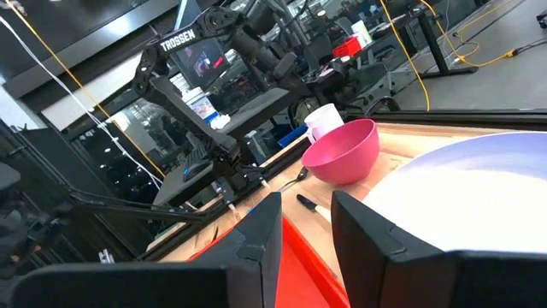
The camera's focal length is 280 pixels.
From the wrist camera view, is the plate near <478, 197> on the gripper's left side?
No
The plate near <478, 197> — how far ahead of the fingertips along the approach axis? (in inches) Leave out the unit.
8
